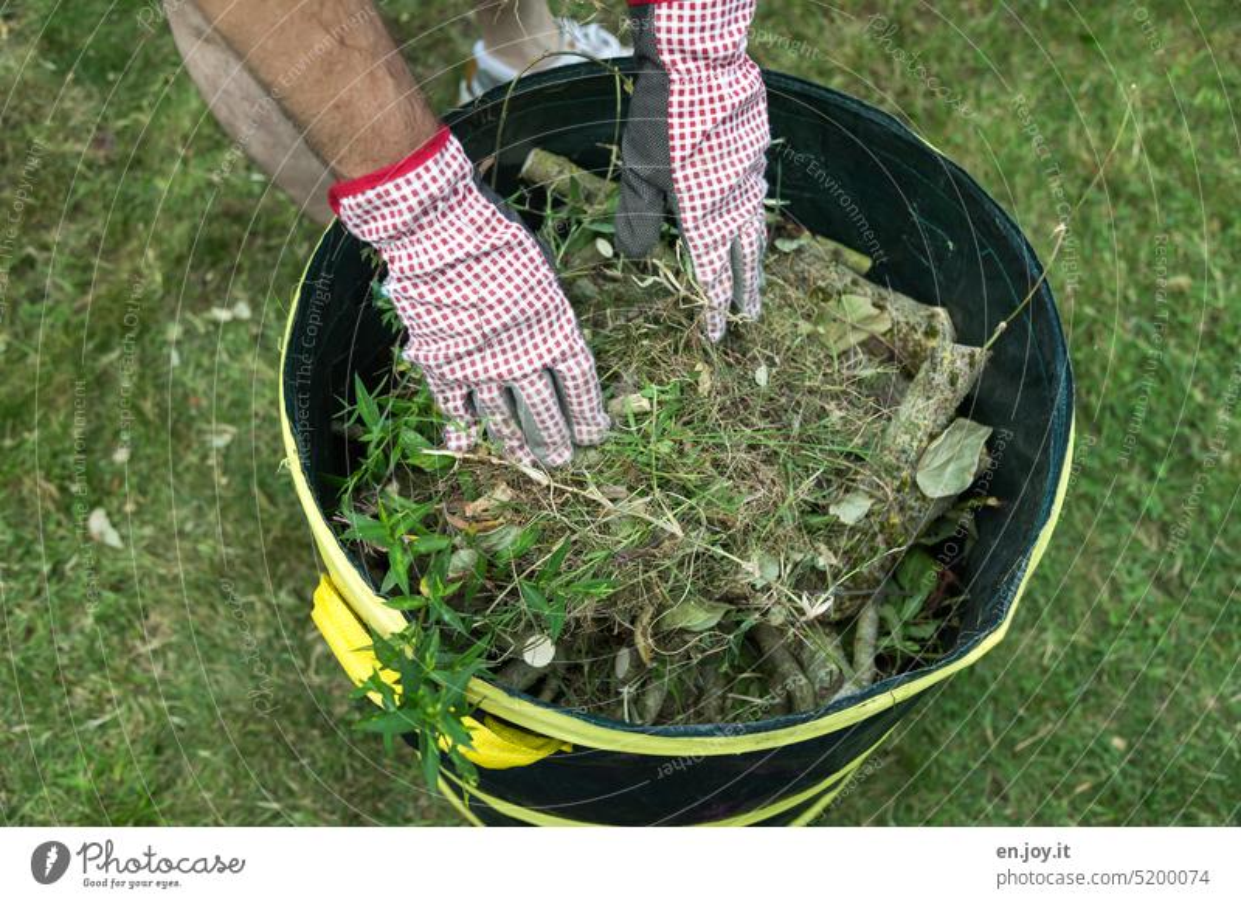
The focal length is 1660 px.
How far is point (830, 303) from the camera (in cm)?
111.2
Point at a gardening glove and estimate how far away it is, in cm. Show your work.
Location: (478, 304)
Edge pixels: (394, 168), (568, 460)
Apparent size = √((568 - 394)² + (460 - 168)²) = 340 px
True size ≈ 20.0 cm
Depth = focal length · true size / apparent size = 1660 · 20.0 / 340 = 97.6 cm
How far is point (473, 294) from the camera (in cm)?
96.8
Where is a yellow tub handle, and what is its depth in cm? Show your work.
Location: (366, 664)
Edge pixels: (311, 612), (531, 764)
Apparent size = √((531 - 311)² + (764 - 612)²) = 267 px
True size ≈ 14.9 cm
Depth = focal length · true size / apparent size = 1660 · 14.9 / 267 = 92.6 cm
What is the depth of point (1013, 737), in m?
1.297
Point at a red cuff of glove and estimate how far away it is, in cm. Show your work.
Location: (388, 171)
Edge pixels: (328, 202), (452, 134)
Apparent size = √((452 - 328)² + (202 - 134)²) = 141 px
True size ≈ 8.0 cm
Depth = focal length · true size / apparent size = 1660 · 8.0 / 141 = 94.2 cm
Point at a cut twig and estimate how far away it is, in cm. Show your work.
Location: (784, 667)
Edge pixels: (759, 624), (807, 711)
Apparent size = √((807 - 759)² + (711 - 624)²) = 99 px
True size ≈ 6.2 cm
Depth = focal length · true size / apparent size = 1660 · 6.2 / 99 = 104.0 cm
